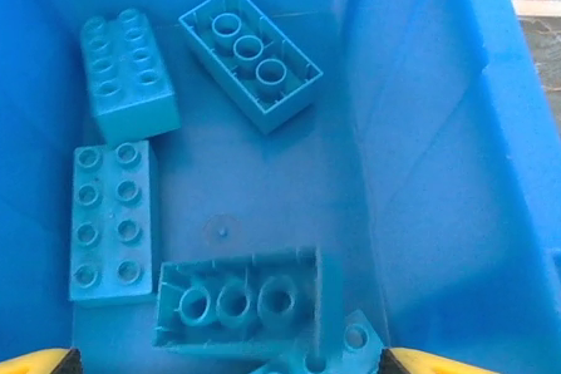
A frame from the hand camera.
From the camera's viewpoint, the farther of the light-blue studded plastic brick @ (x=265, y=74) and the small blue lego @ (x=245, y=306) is the light-blue studded plastic brick.
